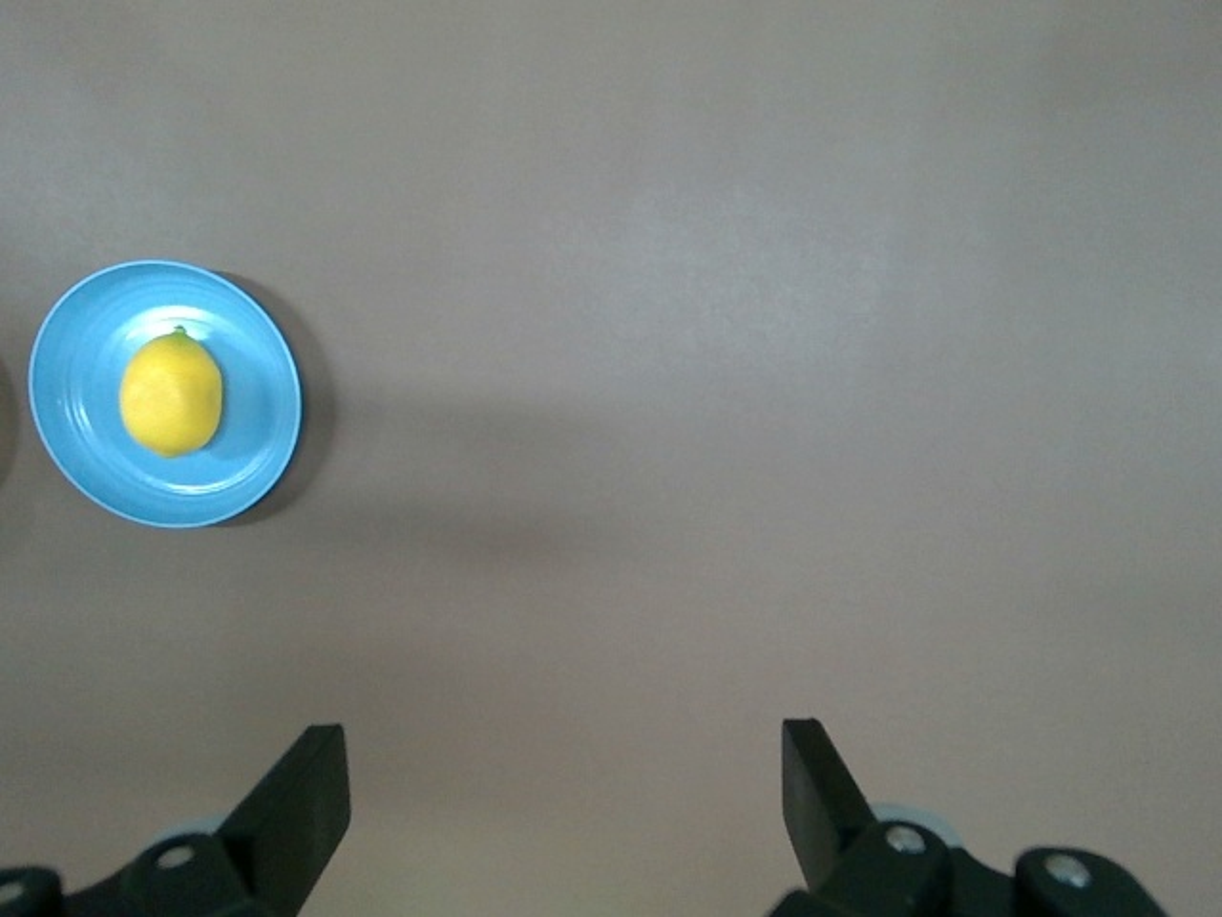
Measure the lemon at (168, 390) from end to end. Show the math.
Real span ≈ 8.1 cm
Endpoints: (145, 344), (198, 450)
Apparent span = √((198 - 145)² + (450 - 344)²) = 119 px
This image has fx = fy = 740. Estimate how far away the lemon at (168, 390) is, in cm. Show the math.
Distance from the camera = focal length × real span / apparent span = 740 × 8.1 / 119 = 50.4 cm
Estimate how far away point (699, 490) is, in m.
0.581
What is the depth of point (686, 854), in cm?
63.3
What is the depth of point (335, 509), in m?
0.581
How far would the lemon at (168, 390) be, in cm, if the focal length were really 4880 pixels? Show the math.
Distance from the camera = focal length × real span / apparent span = 4880 × 8.1 / 119 = 332.2 cm
